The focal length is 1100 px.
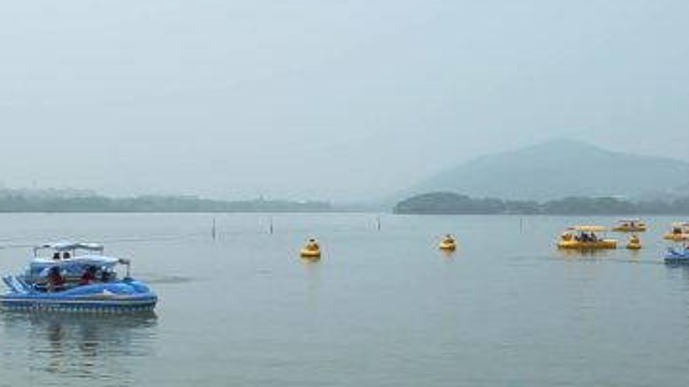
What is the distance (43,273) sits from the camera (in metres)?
61.7

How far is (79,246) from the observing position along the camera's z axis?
6519cm

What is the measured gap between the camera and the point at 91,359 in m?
43.7

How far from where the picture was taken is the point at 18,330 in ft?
175

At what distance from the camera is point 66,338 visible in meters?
50.8

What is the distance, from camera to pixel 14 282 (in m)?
62.5
